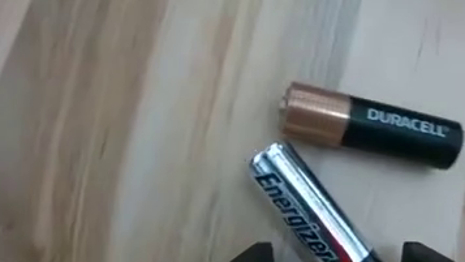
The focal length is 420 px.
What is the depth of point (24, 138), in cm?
10.6
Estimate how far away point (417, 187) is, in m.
0.121
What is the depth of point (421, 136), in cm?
11.1
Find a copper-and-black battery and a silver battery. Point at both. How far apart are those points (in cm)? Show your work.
Copper-and-black battery: at (374, 125), depth ≈ 11.0 cm
Silver battery: at (324, 230), depth ≈ 10.3 cm
Difference in the image plane ≈ 3.0 cm
Depth difference = 11.0 − 10.3 = 0.7 cm
Straight-line distance = √(difference in the image plane² + depth difference²) = √(3.0² + 0.7²) = 3.1 cm
